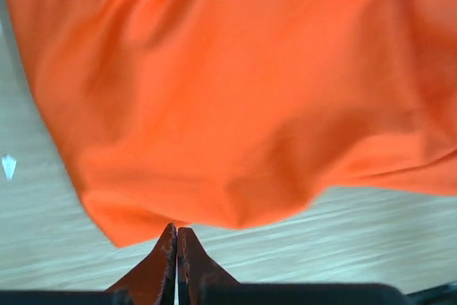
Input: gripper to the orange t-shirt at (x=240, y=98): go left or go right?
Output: Right
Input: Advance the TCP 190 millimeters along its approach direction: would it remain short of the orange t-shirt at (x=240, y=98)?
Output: No
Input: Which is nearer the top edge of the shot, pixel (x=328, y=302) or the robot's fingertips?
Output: The robot's fingertips
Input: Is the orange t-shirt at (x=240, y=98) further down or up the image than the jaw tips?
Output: Up
